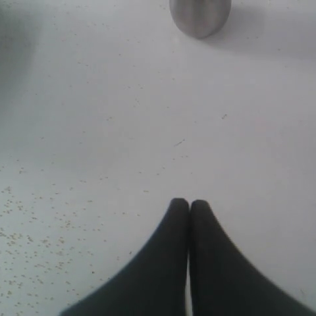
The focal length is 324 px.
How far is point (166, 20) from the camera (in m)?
0.43
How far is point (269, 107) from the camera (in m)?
0.39
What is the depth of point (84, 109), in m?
0.38
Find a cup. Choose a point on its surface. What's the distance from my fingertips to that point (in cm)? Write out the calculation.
Where the fingertips would meet: at (189, 230), depth: about 12.0 cm
Cup: at (200, 14), depth: about 37.4 cm
Forward = object depth - fingertip depth = 37.4 - 12.0 = 25.4 cm
Right of the fingertips: about 1.1 cm
Down from the fingertips: about -18.1 cm
Distance = sqrt(forward^2 + right^2 + down^2) = sqrt(25.4^2 + 1.1^2 + (-18.1)^2) = 31.2 cm
